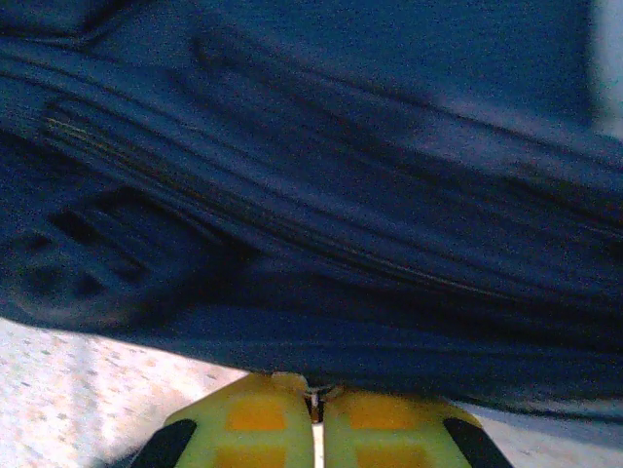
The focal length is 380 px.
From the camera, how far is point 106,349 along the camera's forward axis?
17.1cm

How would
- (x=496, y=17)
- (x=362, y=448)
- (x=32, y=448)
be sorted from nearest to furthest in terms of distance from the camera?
(x=362, y=448) → (x=496, y=17) → (x=32, y=448)

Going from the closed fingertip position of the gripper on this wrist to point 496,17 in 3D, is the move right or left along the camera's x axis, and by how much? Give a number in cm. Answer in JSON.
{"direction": "right", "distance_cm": 5.7}

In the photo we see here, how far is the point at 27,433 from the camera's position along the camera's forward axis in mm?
163

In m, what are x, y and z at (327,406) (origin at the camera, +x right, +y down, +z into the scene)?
(0.003, 0.030, 0.068)

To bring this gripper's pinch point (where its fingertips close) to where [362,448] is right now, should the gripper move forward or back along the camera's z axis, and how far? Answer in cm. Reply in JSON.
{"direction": "back", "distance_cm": 3.6}

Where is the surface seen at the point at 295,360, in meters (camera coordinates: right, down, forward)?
(-0.005, 0.036, 0.114)

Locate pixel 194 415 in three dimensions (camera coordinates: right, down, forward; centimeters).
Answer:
(-2.0, 3.1, 6.5)

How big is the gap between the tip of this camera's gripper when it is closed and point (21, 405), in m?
0.155

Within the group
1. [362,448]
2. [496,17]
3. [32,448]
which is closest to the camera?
[362,448]

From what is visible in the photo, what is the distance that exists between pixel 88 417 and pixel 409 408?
15.6cm

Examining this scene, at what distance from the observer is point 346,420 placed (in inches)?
2.49

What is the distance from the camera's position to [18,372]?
0.172 meters

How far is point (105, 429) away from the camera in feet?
0.525

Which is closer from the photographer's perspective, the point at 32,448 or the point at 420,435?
the point at 420,435

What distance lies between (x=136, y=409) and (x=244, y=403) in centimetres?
11.9

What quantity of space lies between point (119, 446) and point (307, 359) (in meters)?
0.104

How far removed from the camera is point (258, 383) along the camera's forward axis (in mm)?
76

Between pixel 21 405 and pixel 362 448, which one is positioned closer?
pixel 362 448

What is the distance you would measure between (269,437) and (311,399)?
14mm

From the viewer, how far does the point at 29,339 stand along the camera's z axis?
17.6 cm

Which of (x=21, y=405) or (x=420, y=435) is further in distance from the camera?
(x=21, y=405)

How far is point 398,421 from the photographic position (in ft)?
0.206

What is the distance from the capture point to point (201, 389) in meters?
0.162

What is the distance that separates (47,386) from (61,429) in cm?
2.0

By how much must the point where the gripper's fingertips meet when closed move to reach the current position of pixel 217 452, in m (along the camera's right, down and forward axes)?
(-0.016, -0.002, -0.035)

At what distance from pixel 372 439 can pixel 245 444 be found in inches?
0.77
